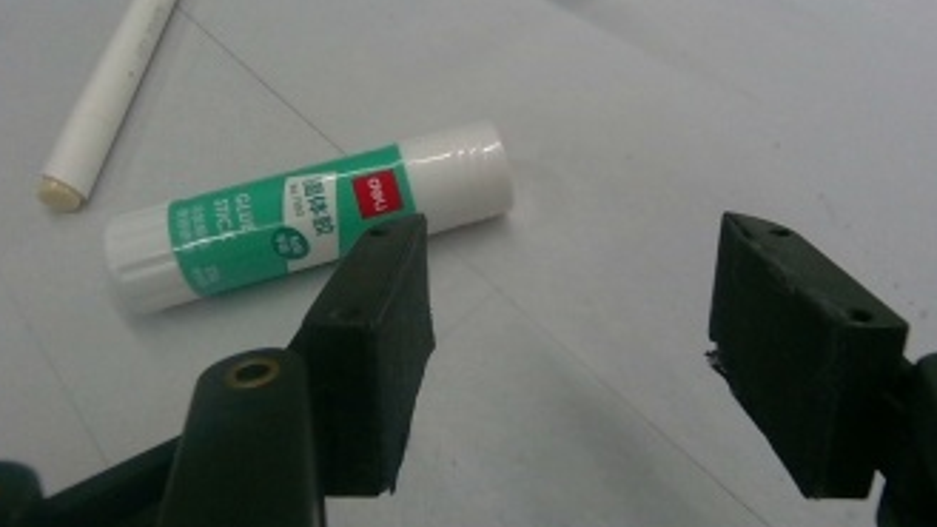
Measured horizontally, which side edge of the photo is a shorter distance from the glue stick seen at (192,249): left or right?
Left.

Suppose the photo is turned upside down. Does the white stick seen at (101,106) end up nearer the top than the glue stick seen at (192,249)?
No.

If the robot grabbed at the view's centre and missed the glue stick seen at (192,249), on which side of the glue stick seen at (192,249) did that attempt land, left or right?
Right.

